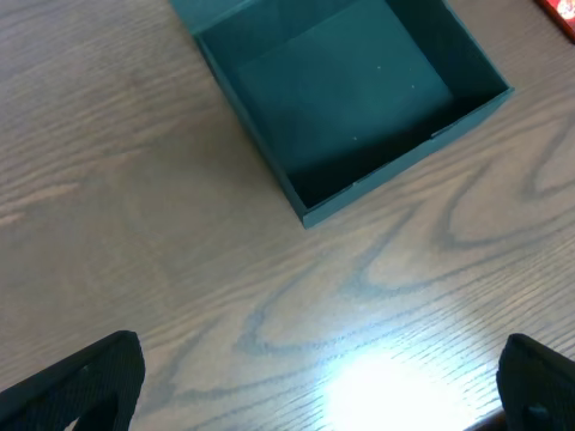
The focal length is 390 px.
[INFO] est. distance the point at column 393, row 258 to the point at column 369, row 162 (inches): 4
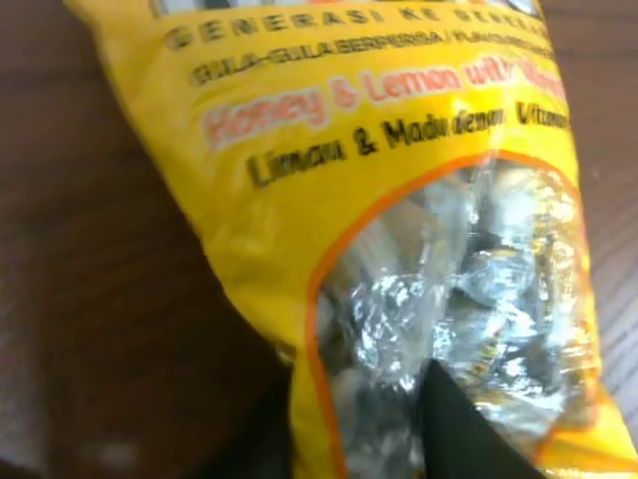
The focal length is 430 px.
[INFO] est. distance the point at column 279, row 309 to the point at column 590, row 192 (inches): 5
